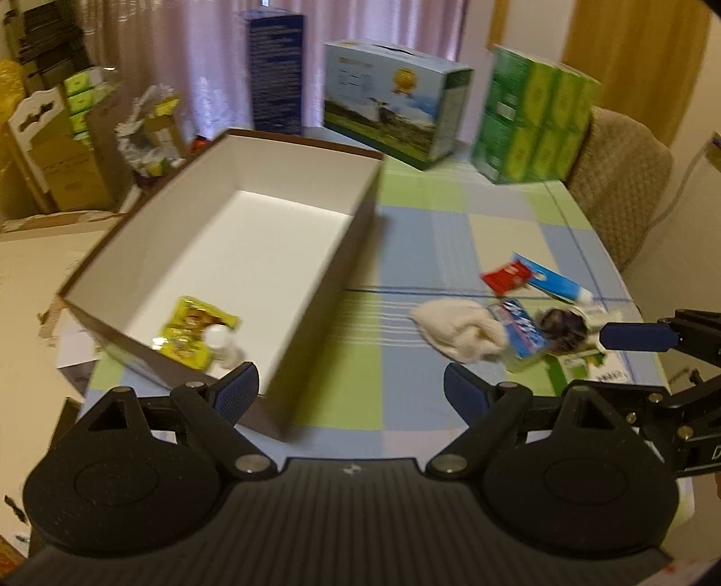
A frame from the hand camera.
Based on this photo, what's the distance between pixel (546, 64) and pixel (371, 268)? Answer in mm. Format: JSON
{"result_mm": 476}
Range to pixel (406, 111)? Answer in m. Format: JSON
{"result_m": 0.54}
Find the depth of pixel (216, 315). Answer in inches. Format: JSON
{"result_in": 14}
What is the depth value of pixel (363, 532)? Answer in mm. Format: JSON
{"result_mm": 43}
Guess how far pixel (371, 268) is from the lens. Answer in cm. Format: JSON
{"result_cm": 44}
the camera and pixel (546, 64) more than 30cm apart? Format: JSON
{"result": true}
